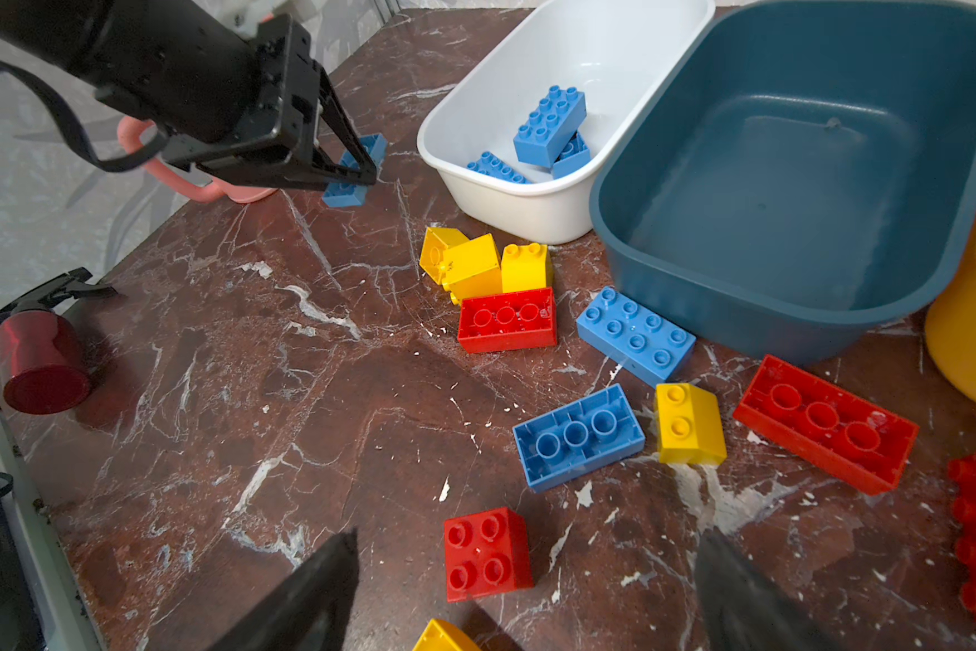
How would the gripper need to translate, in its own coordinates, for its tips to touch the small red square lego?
left: 2 cm / down: 7 cm / forward: 5 cm
